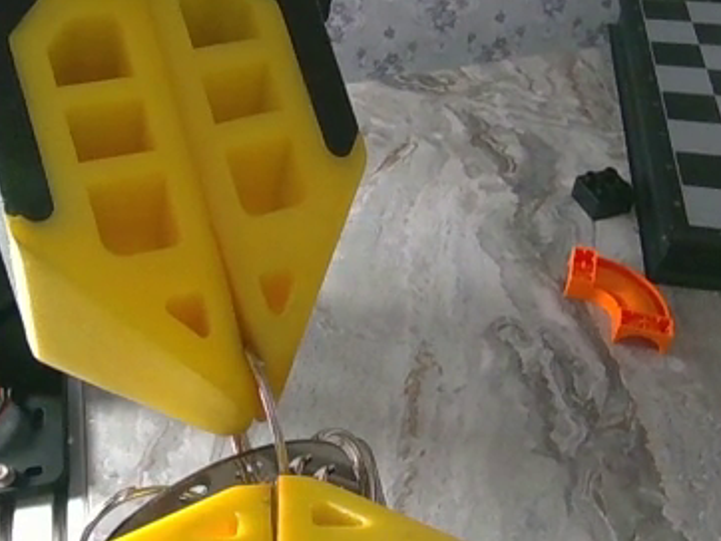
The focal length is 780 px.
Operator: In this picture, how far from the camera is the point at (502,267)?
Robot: around 22.2 in
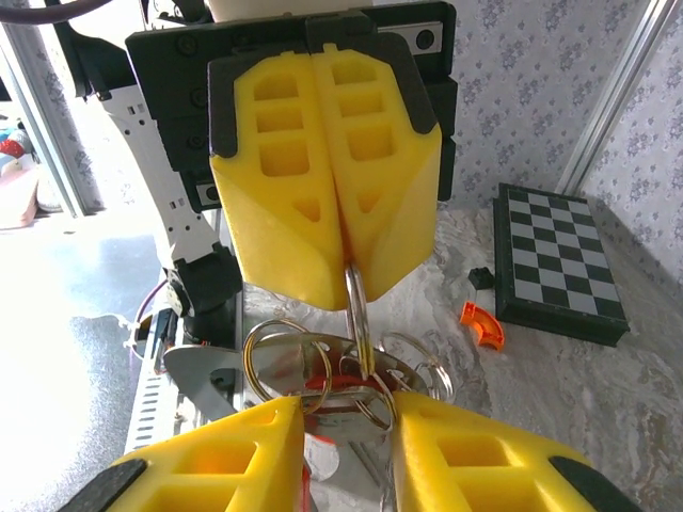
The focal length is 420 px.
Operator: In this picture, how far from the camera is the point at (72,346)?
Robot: around 22.0 in
